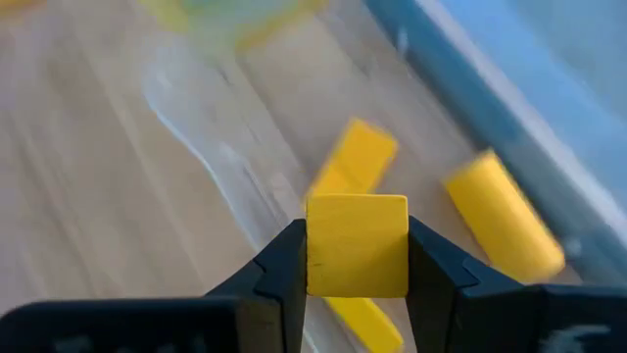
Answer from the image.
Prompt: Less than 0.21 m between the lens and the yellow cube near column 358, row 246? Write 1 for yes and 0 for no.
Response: 1

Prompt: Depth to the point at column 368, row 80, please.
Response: About 0.211 m.

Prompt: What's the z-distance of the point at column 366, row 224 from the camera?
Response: About 0.092 m.

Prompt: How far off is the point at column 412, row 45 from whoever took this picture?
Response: About 0.203 m.

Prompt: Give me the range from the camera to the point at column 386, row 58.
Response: About 0.213 m.

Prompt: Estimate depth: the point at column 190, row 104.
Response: About 0.219 m.

